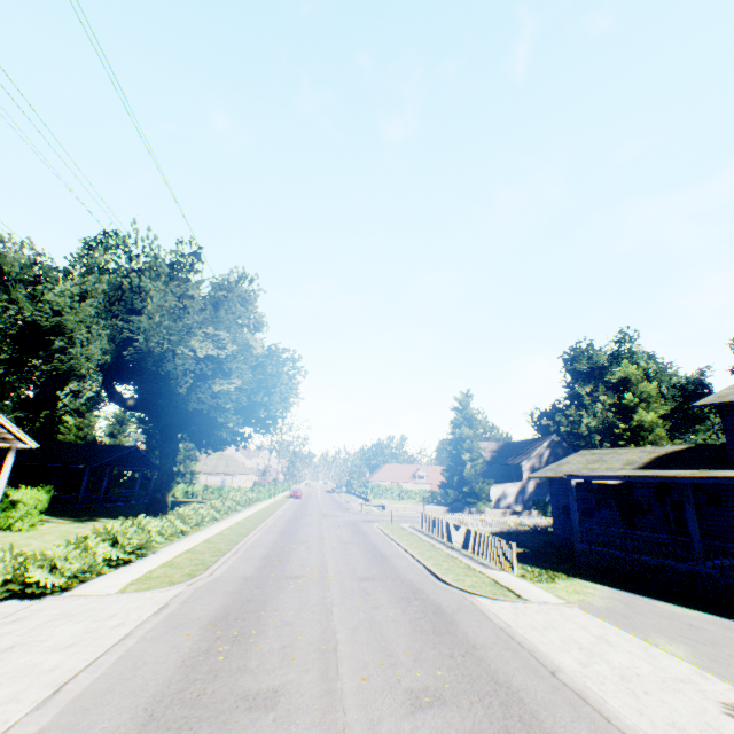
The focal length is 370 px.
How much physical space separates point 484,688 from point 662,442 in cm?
3596

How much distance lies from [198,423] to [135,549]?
614 inches

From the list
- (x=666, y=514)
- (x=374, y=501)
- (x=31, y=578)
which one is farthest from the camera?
(x=374, y=501)

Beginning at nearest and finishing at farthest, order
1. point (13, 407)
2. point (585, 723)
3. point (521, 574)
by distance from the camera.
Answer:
1. point (585, 723)
2. point (521, 574)
3. point (13, 407)

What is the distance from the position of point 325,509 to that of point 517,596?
109 ft

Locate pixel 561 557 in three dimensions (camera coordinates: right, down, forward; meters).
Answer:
(10.68, 10.50, 20.17)

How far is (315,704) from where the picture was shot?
6113mm

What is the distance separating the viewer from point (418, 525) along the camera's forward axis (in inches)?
1220

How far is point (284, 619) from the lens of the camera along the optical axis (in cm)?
960

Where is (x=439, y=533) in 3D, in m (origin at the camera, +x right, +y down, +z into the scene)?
(5.02, 11.51, 25.31)

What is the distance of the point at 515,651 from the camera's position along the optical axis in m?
8.39

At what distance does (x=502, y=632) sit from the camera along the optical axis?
9.48m

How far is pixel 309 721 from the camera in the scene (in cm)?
567

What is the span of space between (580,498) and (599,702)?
65.5 ft

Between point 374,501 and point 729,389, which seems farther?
point 374,501

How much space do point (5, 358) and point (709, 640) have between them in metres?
41.1

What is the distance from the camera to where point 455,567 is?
642 inches

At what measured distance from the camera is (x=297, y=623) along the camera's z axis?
942cm

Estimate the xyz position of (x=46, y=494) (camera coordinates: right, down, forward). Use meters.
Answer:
(-18.23, 7.27, 20.88)

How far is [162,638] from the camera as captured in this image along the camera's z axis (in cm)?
817

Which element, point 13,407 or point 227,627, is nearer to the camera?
point 227,627

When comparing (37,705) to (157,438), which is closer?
(37,705)

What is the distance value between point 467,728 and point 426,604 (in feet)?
19.4
